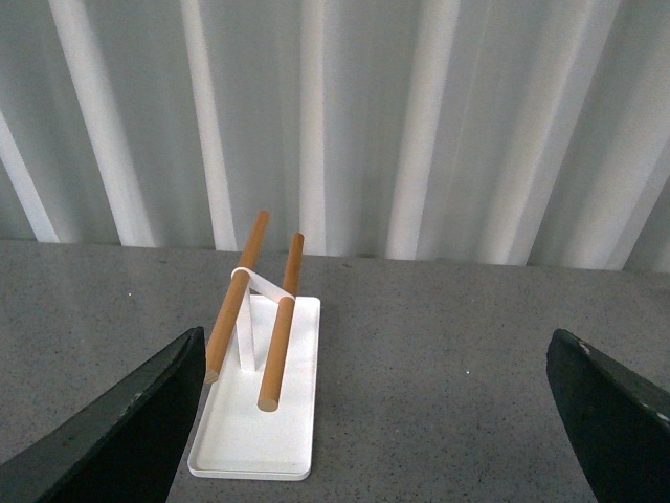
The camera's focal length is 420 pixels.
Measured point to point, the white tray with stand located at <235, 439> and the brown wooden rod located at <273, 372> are 0.127 m apart.
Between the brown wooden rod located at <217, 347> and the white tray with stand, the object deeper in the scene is the white tray with stand.
